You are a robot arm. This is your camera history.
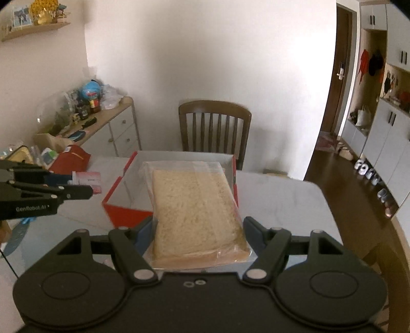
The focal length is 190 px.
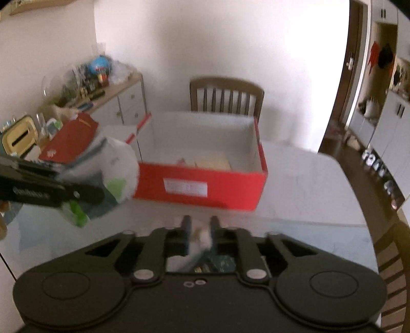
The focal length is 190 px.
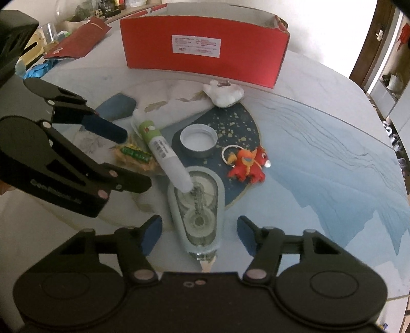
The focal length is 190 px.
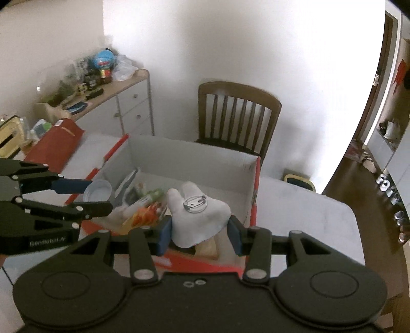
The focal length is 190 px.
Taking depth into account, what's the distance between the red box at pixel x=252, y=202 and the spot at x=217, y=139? roughly 915 mm
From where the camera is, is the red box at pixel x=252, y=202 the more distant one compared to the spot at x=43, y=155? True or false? False.
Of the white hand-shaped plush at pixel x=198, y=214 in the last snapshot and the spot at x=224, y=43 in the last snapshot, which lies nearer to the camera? the white hand-shaped plush at pixel x=198, y=214 in the last snapshot
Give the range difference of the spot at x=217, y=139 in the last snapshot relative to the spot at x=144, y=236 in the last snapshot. Looks like 1062 mm.
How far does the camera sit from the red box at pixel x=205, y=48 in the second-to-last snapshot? About 256 mm from the camera.
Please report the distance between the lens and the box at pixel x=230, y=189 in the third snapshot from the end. 331 mm, roughly.
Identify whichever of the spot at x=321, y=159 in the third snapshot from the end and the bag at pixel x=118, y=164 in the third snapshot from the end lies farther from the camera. The spot at x=321, y=159 in the third snapshot from the end, by depth.
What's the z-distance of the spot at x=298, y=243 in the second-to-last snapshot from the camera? About 79 mm from the camera.
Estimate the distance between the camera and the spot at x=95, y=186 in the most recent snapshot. It's about 206 mm away.
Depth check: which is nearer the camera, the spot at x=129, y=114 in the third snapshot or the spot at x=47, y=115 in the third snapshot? The spot at x=47, y=115 in the third snapshot is closest.
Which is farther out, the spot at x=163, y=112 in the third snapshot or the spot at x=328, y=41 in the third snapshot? The more distant is the spot at x=328, y=41 in the third snapshot.
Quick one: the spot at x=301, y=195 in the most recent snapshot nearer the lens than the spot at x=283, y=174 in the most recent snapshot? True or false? True.
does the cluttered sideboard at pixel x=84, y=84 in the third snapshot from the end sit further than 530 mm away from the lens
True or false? True.
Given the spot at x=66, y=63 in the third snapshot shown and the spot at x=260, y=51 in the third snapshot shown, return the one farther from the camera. My answer is the spot at x=66, y=63 in the third snapshot shown.
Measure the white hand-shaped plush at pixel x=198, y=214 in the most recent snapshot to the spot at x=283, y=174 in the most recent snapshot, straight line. That's roughly 1218 mm.
